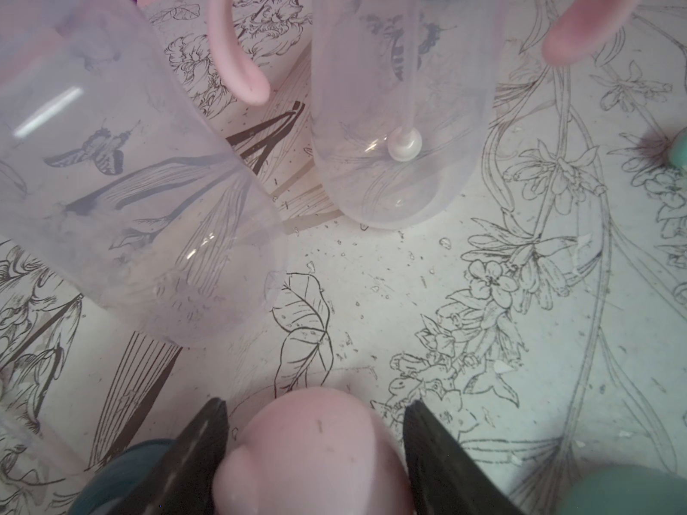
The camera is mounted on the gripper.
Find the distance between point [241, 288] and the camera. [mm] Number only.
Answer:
154
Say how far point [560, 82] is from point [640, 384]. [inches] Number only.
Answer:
6.7
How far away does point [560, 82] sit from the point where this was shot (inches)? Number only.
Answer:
7.8
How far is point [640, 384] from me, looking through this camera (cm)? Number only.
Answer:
12.6
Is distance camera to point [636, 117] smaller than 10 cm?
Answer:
Nope.
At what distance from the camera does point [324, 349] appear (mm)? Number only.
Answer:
138
